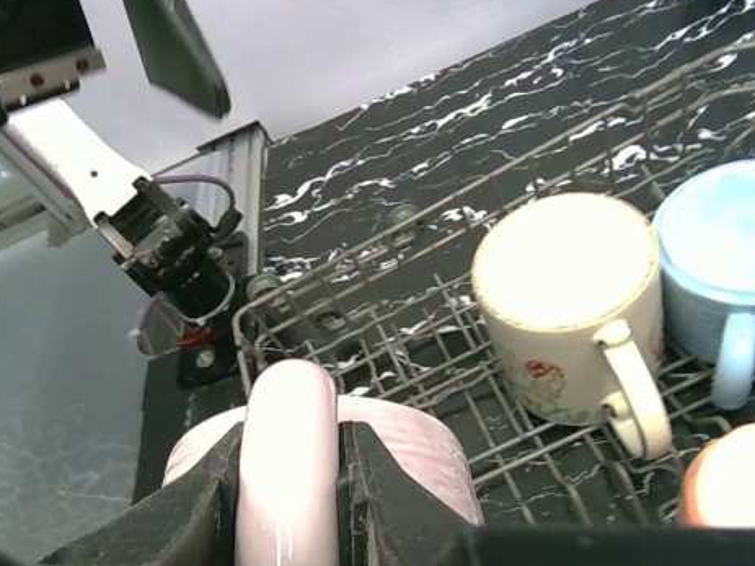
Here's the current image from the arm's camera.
Question: Report the point-to-point distance between the light blue mug located at <754, 232> and the cup located at <566, 271>. Reply in plain English.
Answer: My estimate is 10.4 centimetres.

Question: I'm about to grab the cup located at <566, 271>. How wide is it? Reply in plain English.
Answer: Looks like 9.5 centimetres.

Question: How long is the cup located at <566, 271> in actual size? Reply in plain English.
Answer: around 14.3 centimetres

Question: Along the viewing direction, how far away is the light blue mug? Reply in plain English.
Answer: Its depth is about 34.7 centimetres.

Question: how far away is the cup located at <566, 271> from the camera in this shot
Reply in plain English.
Answer: Somewhere near 35.1 centimetres.

